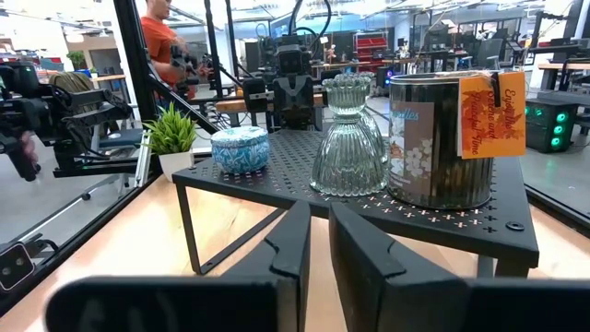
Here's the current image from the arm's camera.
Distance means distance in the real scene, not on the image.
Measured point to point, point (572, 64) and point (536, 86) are 488mm apart.
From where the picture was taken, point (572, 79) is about 3132mm away.
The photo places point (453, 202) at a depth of 208mm.
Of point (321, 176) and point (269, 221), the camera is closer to point (321, 176).
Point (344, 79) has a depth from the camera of 242mm.
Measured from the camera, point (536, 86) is 3453mm away.
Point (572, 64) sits 2976mm from the camera.
